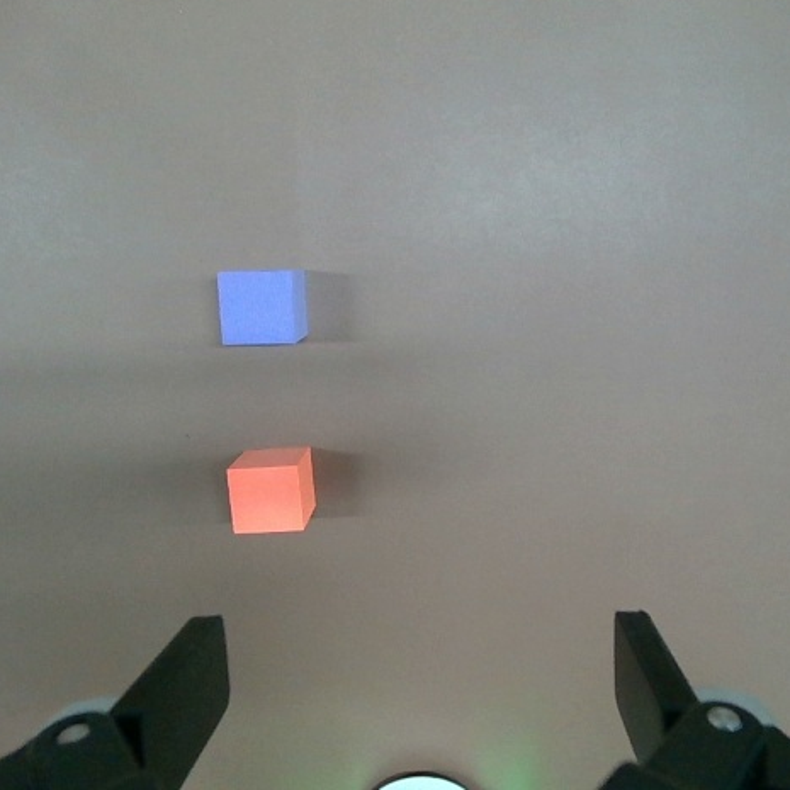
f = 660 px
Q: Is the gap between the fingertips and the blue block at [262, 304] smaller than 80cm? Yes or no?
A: Yes.
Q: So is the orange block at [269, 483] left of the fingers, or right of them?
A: Left.
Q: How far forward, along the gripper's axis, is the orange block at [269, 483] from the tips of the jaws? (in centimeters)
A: 40.2cm.
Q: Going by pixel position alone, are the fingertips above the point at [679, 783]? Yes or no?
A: Yes.
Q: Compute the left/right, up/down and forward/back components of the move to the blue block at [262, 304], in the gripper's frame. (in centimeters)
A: 15.2cm left, 8.1cm up and 39.0cm forward.
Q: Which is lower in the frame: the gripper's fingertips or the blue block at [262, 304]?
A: The gripper's fingertips.
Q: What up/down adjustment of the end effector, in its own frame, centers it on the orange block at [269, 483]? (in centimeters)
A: 7.3cm down.
